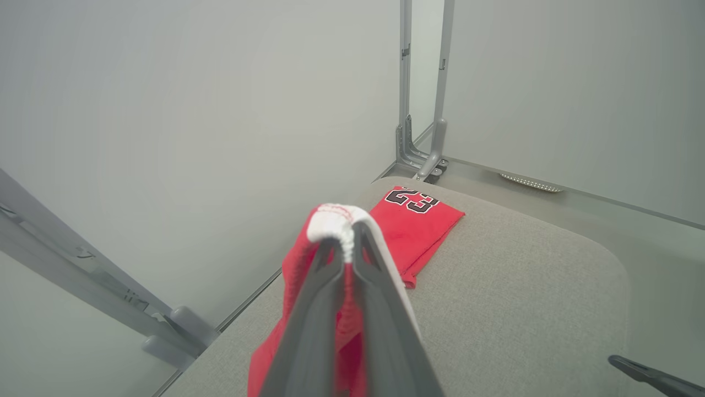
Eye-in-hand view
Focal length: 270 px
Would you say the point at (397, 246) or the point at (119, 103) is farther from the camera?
point at (397, 246)
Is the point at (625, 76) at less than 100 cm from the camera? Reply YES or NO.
YES
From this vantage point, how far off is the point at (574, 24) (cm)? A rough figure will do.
49
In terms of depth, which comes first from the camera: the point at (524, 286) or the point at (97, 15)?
point at (97, 15)
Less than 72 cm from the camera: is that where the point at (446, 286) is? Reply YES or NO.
YES
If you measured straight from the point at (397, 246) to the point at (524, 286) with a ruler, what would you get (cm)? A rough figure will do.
21
